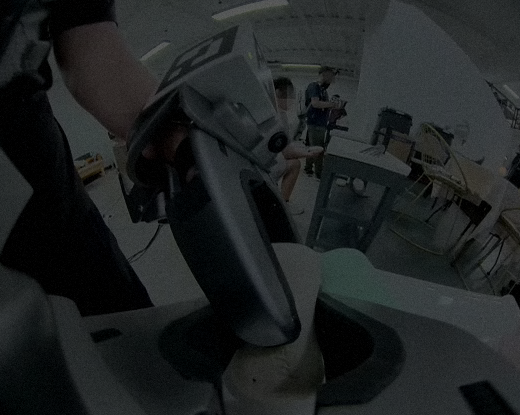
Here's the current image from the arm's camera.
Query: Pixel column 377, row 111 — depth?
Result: 1783 millimeters
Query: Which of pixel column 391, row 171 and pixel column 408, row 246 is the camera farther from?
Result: pixel column 408, row 246
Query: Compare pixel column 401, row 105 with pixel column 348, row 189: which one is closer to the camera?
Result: pixel column 348, row 189
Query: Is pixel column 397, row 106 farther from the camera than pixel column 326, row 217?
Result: yes
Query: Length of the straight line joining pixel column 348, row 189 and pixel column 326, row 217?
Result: 462 millimeters
